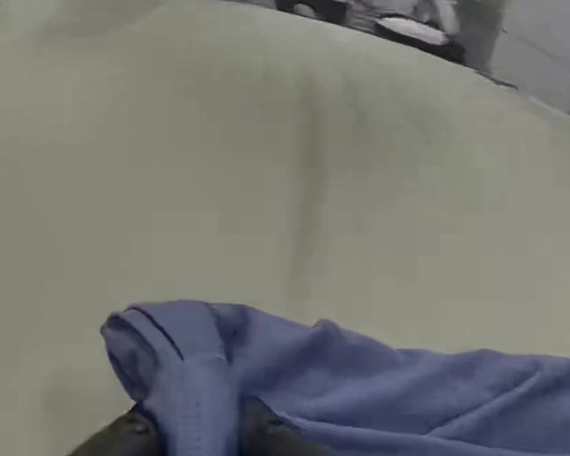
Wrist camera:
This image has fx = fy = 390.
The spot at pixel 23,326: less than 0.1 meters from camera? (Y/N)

N

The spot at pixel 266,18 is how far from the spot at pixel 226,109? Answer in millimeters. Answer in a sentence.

The real-world distance between the spot at pixel 226,109 and the spot at pixel 266,18 is approximately 564 millimeters.

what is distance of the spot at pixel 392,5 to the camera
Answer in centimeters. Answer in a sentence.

The range from the camera to the spot at pixel 392,5 is 327.5 centimeters.

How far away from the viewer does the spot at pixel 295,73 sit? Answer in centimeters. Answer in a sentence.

From where the picture was taken, the spot at pixel 295,73 is about 54.0 centimeters away.

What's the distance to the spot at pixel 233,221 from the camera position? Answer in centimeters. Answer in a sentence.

The camera sees the spot at pixel 233,221 at a depth of 26.4 centimeters.

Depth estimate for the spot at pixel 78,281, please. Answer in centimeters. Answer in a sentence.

Looking through the camera, the spot at pixel 78,281 is about 19.3 centimeters away.

